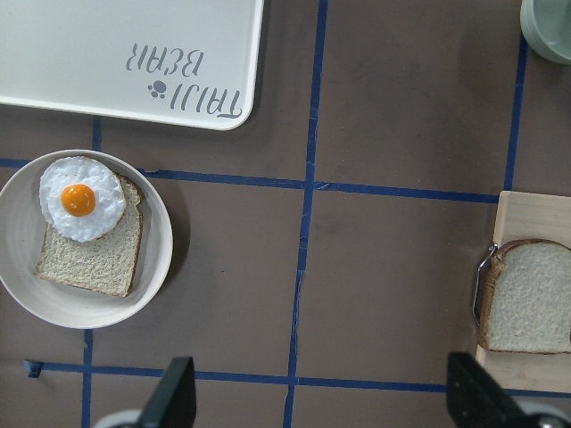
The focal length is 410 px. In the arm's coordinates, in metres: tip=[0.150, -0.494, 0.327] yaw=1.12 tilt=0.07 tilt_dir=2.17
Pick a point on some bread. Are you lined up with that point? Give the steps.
Bread: at (526, 305)
Spot straight below the gripper: (289, 253)
Offset right in the picture ≈ 0.274 m
Offset up in the picture ≈ -0.064 m
Picture right, in the arm's axes = (cos(yaw), sin(yaw)) = (cos(1.12), sin(1.12)) = (0.436, 0.900)
Picture up, in the arm's axes = (-sin(yaw), cos(yaw)) = (-0.900, 0.436)
Move = offset right * picture right + offset up * picture up = 0.274 * (0.436, 0.900) + (-0.064) * (-0.900, 0.436) = (0.177, 0.219) m
Target = tip + move = (0.150, -0.494) + (0.177, 0.219) = (0.327, -0.275) m
Length of the move = sqrt(0.177^2 + 0.219^2) = 0.282 m
Lined up (within 0.02 m)? 0.282 >= 0.02, so no
